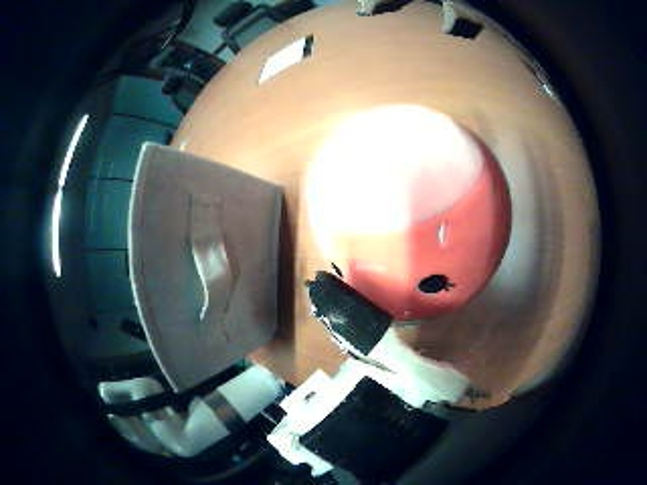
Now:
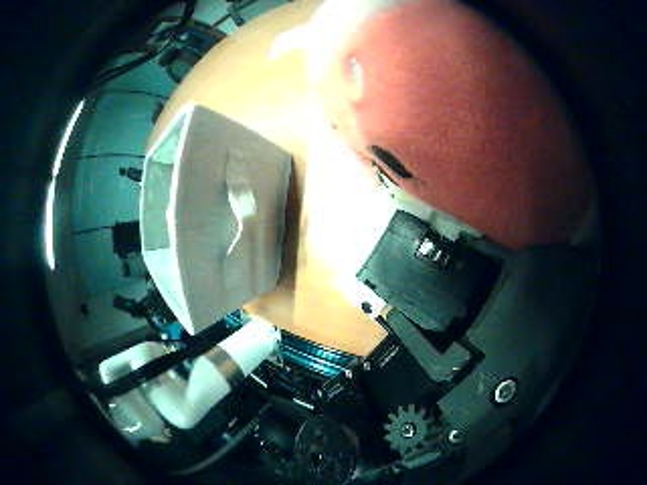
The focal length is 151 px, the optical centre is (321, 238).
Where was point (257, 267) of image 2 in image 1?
[245, 326]
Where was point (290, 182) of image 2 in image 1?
[281, 224]
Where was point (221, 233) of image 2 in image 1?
[189, 297]
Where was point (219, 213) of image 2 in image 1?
[185, 274]
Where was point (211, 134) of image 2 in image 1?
[169, 180]
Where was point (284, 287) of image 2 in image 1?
[281, 343]
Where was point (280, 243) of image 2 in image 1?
[275, 292]
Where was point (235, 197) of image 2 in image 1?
[201, 256]
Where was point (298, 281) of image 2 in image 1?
[296, 339]
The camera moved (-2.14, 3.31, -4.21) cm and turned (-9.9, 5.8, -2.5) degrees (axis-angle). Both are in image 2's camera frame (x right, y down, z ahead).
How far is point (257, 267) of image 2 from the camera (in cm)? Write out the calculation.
In image 1: (245, 326)
Lens distortion: too large to triangulate
Estimated depth ≈ 20.0 cm
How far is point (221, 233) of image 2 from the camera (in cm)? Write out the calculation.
In image 1: (189, 297)
Lens distortion: too large to triangulate
Estimated depth ≈ 13.7 cm
